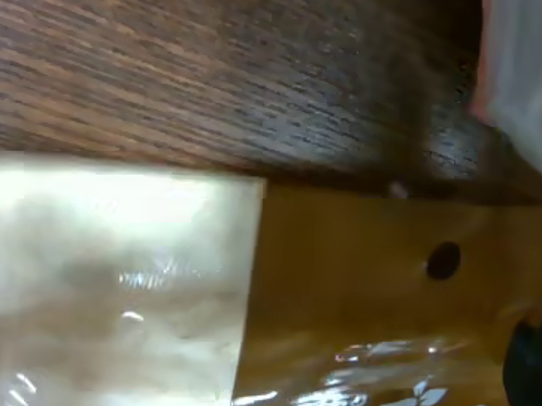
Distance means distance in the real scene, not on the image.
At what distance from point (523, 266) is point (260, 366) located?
0.175 ft

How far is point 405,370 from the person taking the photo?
0.317 feet

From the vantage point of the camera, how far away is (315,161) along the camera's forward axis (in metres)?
0.077

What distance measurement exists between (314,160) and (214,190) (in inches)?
0.64

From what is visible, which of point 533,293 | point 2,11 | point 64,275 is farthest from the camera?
point 533,293

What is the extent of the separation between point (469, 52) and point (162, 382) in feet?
0.243

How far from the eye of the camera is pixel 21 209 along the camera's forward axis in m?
0.072

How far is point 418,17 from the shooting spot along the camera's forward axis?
2.48 inches

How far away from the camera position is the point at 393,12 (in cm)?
6.2

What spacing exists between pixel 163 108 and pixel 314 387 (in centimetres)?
6.0

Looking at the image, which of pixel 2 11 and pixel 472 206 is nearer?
pixel 2 11

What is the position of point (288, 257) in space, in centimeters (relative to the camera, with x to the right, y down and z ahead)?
(0.3, 0.9, 8.2)

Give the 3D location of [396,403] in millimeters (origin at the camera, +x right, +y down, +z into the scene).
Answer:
(25, 40, 98)

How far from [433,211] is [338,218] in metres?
0.018

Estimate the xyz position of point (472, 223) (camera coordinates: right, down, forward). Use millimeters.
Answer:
(36, 4, 88)

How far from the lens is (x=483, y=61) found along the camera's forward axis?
0.064 meters

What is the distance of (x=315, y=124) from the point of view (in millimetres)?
72

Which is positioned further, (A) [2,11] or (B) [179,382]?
(B) [179,382]

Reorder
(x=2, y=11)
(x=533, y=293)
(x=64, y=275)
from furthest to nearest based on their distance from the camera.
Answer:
(x=533, y=293) → (x=64, y=275) → (x=2, y=11)

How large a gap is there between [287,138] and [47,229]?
0.128 feet

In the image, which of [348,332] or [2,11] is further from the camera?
[348,332]

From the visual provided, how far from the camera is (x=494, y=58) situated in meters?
0.062

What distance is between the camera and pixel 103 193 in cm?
7.2
